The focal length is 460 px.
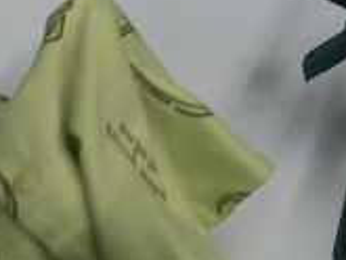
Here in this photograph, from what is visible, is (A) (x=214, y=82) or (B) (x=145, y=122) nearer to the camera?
(B) (x=145, y=122)

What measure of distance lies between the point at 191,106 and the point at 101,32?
58mm

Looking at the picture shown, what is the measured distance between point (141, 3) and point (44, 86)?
0.28 m

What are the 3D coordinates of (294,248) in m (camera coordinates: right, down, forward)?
(0.080, 0.081, 0.332)

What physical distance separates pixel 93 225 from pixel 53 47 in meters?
0.07

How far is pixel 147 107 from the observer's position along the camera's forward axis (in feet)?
0.73

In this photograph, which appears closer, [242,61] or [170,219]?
[170,219]

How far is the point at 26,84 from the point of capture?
0.18m

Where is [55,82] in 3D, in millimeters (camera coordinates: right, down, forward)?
(-48, -19, 181)

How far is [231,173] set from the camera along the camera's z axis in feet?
0.76

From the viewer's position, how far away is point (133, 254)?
0.17 m

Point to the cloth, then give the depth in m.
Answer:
[88,214], 0.171 m

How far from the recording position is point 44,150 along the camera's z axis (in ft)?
0.56

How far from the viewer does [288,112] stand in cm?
41.1

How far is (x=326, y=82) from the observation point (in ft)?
1.48

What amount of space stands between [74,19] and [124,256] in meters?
0.10

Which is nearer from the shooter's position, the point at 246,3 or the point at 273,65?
the point at 273,65

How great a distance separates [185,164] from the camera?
23.2cm
